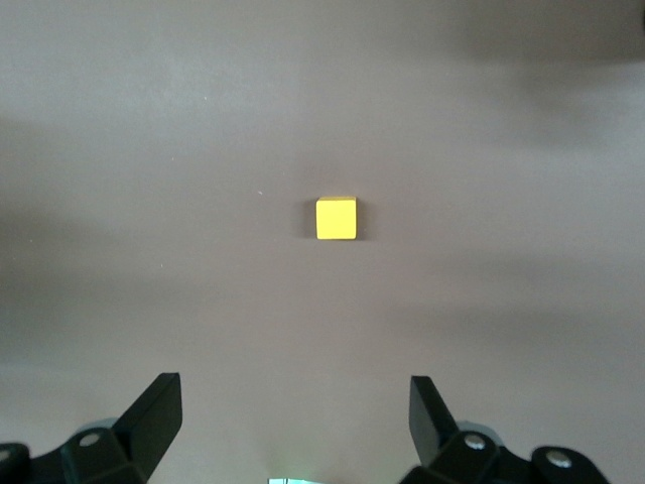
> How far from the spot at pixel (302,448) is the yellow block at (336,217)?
15.6 inches
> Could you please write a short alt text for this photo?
A yellow block sits on a plain grey surface, with two black gripper fingers reaching in from below.
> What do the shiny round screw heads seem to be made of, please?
Silvery metal
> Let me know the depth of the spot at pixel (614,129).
19.0 inches
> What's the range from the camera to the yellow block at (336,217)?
19.3 inches
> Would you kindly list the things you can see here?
Yellow block, two black gripper fingers, grey surface, pale cyan-and-white item at the bottom edge
